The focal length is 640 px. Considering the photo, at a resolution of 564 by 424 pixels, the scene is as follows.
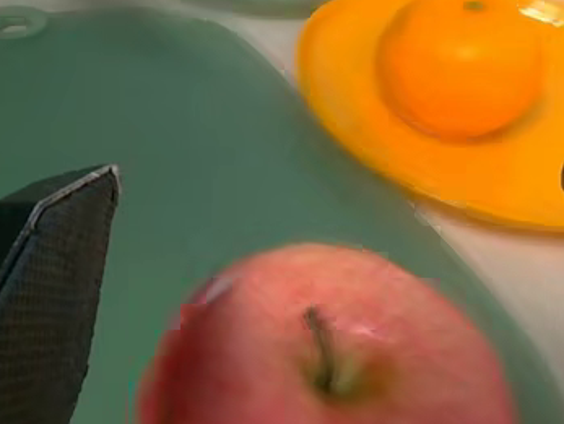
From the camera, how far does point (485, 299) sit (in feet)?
0.742

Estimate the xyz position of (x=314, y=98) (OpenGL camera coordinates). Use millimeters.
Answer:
(15, 51, -283)

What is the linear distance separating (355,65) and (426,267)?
4.95 inches

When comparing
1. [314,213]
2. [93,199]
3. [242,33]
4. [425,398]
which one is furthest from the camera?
[242,33]

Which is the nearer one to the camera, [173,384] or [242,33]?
[173,384]

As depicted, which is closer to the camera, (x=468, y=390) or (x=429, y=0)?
(x=468, y=390)

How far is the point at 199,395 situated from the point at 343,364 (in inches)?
1.10

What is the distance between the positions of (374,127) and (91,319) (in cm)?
21.0

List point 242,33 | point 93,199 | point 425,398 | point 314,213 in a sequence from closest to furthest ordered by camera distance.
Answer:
point 93,199, point 425,398, point 314,213, point 242,33

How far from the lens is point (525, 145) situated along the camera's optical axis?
28.8 cm

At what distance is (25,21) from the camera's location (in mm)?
327

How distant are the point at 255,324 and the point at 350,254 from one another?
0.029 meters

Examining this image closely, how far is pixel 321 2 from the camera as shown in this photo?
1.222ft

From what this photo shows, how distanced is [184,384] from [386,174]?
0.155 m

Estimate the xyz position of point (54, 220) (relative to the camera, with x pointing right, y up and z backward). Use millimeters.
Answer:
(-27, -1, -77)

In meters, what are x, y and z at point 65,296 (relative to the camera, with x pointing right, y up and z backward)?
(-0.026, -0.010, -0.080)

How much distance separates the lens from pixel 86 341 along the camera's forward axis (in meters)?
0.090

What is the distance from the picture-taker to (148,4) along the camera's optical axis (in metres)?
0.358

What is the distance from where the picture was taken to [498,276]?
0.769 feet

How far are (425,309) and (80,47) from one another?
24.3 cm

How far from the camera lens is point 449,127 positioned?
0.278 metres

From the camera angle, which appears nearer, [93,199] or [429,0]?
[93,199]

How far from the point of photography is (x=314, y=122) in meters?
0.288
